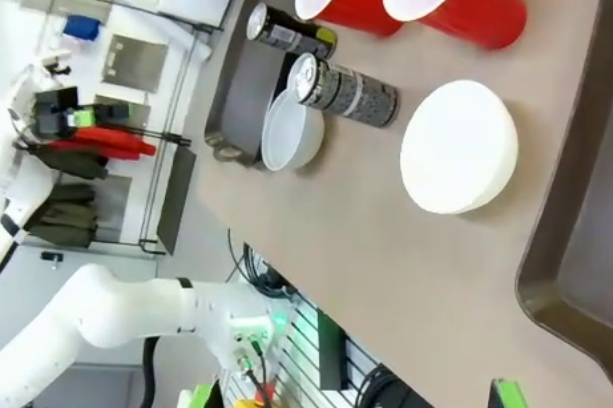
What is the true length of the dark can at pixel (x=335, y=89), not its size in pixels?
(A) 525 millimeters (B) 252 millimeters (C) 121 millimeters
C
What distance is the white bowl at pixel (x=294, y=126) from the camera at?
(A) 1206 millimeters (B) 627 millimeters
B
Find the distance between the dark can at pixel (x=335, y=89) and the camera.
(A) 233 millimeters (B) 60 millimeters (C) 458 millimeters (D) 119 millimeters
C
